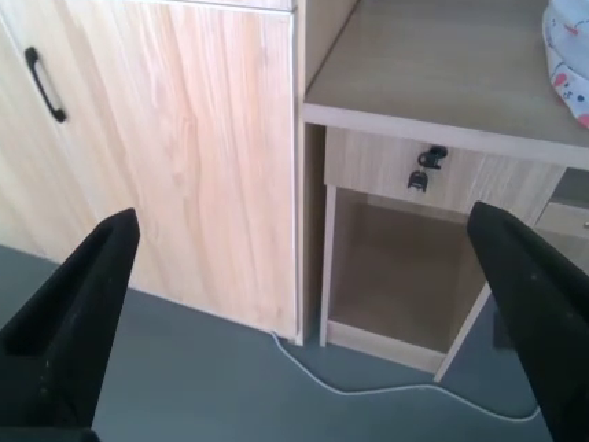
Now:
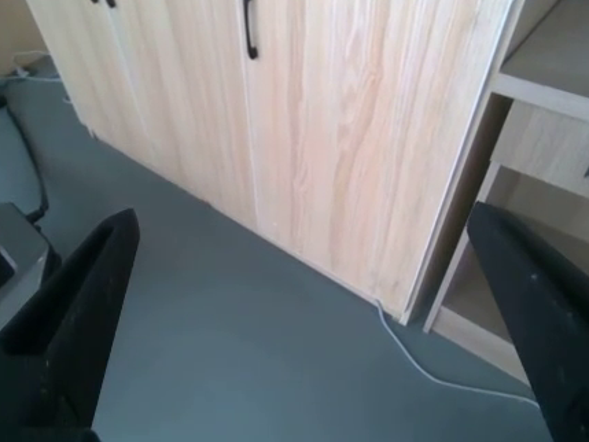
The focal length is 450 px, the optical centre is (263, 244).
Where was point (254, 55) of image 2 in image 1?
[62, 117]
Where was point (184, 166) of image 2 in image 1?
[33, 237]
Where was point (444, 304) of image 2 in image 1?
[330, 318]
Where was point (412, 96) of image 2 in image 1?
[232, 136]
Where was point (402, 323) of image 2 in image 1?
[299, 343]
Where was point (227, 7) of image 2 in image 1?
[14, 71]
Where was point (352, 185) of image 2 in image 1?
[205, 229]
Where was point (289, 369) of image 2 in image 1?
[194, 428]
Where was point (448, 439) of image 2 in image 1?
out of view
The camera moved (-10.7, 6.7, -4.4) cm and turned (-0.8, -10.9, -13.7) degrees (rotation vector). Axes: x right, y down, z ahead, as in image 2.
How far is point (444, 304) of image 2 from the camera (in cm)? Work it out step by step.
Same point in image 1: (330, 318)
Lens distortion: small
With the camera's turn undone = (330, 318) rotated by (0.8, 10.9, 13.7) degrees = (400, 340)
Parallax in x = 400 - 444 = -44 px
Pixels from centre = 400 - 263 = 137 px
Depth = (focal length * move right - pixels from centre * move ahead) / parallax = (450 * (-10.7) - 137 * (-4.4)) / (-44) = (-4815 - (-602.8)) / (-44) = -4212.2 / (-44) = 95.7 cm
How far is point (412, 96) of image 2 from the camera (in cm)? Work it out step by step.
Same point in image 1: (232, 136)
Lens distortion: small
With the camera's turn undone = (232, 136) rotated by (0.8, 10.9, 13.7) degrees = (345, 134)
Parallax in x = 345 - 412 = -67 px
Pixels from centre = 345 - 263 = 82 px
Depth = (focal length * move right - pixels from centre * move ahead) / parallax = (450 * (-10.7) - 82 * (-4.4)) / (-67) = (-4815 - (-360.8)) / (-67) = -4454.2 / (-67) = 66.5 cm
